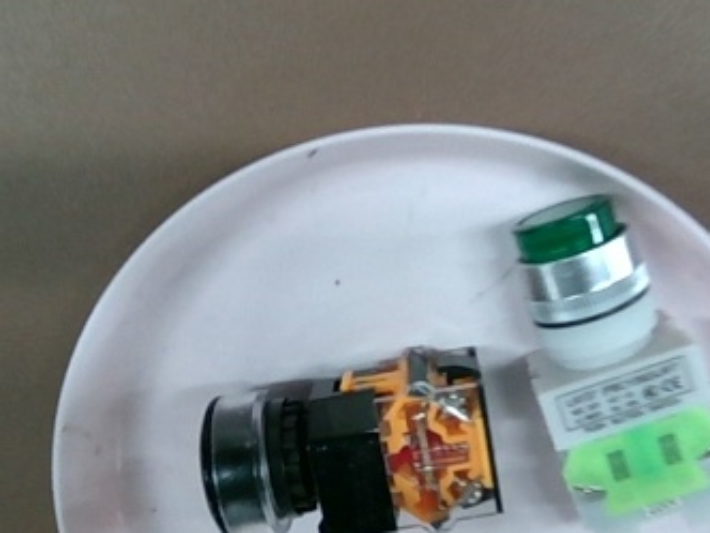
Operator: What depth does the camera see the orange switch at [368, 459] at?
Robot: 18.6 centimeters.
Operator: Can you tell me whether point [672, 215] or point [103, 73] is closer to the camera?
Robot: Point [672, 215].
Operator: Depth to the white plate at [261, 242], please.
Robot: 20.4 centimeters.
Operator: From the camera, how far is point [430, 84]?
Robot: 19.6 centimeters.
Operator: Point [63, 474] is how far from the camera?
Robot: 20.8 centimeters.
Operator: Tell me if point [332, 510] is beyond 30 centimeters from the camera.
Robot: No.
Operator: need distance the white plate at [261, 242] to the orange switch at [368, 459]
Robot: 5.8 centimeters.
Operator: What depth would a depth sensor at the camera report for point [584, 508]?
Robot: 19.2 centimeters.
